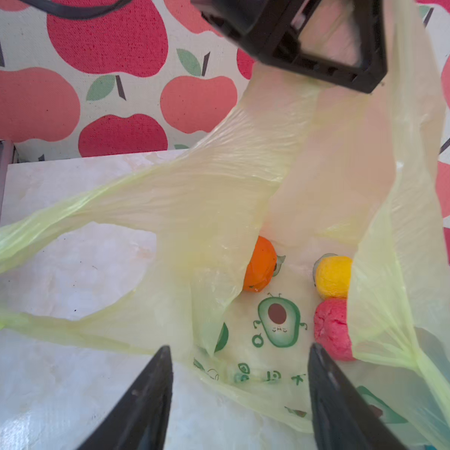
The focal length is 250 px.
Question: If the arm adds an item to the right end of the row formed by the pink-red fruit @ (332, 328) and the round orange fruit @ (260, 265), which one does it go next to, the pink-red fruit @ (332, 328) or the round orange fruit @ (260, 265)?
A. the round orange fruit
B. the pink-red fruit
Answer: B.

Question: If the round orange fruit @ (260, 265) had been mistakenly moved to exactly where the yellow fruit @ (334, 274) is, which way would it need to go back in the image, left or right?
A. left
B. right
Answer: A.

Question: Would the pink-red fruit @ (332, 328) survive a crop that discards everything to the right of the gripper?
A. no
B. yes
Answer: A.

